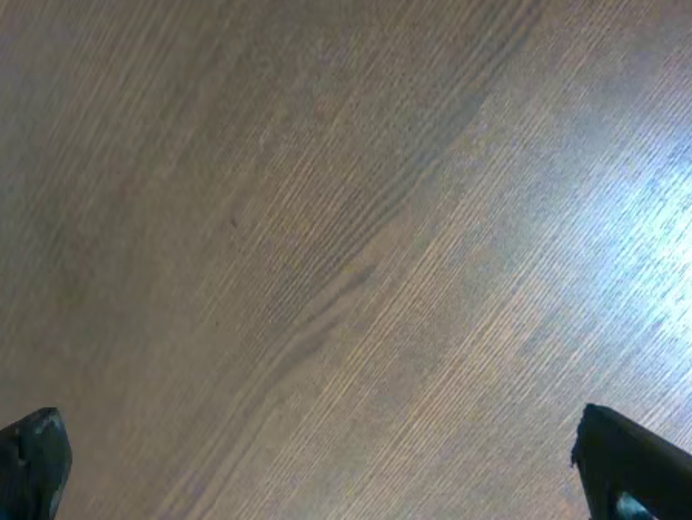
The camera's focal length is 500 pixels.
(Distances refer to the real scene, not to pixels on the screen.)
- So how far is the point at x=564, y=422 from the point at x=144, y=165?
- 29 cm
- Please give distance of the point at x=133, y=138 from the point at x=312, y=434.
- 21 cm
- distance camera the point at x=144, y=165
- 30 cm
- Is the point at x=107, y=23 in excess of 68 cm from the lens? (yes/no)
- no
- Measure the straight-line distance from the point at x=486, y=344 to the point at x=107, y=23.
- 30 cm
- In this image, is the point at x=436, y=87 over 15 cm away from the camera? (yes/no)
- yes
